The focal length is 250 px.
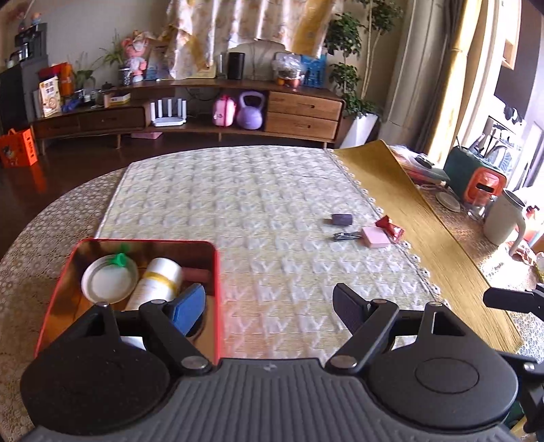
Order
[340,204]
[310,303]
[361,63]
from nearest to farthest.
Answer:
[310,303] < [340,204] < [361,63]

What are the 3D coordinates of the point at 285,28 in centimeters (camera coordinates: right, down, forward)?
(10.9, -132.4, 131.9)

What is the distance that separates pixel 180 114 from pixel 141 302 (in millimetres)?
1747

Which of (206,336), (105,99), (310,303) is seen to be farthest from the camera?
(105,99)

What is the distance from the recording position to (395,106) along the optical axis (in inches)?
61.09

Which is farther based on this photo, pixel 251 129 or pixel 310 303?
pixel 251 129

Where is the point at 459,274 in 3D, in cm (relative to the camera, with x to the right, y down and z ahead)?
(35.3, 8.9, 37.2)

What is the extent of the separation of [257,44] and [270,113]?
602mm

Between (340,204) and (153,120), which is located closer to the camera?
(340,204)

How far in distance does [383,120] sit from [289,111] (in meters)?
0.748

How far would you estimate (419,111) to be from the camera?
1463 millimetres

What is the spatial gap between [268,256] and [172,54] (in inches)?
68.11

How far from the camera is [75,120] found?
1.371 m

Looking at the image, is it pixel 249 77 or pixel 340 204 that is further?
pixel 249 77

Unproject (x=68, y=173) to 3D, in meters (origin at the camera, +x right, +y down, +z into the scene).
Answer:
(-1.367, -0.365, 1.316)

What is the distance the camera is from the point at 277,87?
152.2 cm

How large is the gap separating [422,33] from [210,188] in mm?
1805

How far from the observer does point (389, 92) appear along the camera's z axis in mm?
1560

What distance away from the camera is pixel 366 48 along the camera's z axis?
138.3 cm

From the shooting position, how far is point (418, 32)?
1122 millimetres

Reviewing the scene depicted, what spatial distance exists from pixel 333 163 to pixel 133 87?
1.547m

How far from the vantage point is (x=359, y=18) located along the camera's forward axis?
1249mm

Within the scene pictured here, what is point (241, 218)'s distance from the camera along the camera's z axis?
1.371ft
